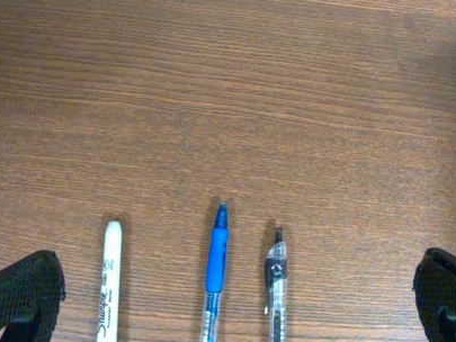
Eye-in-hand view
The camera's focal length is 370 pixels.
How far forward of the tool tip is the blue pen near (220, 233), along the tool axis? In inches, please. 4.8 inches
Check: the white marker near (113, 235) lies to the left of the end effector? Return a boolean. true
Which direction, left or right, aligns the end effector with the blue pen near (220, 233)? left
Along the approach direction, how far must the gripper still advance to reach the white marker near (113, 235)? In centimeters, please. 12.1 centimeters
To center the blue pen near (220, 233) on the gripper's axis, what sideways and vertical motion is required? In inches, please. left by 0.6 inches, down by 3.6 inches
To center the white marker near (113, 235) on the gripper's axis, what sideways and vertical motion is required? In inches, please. left by 3.5 inches, down by 3.7 inches
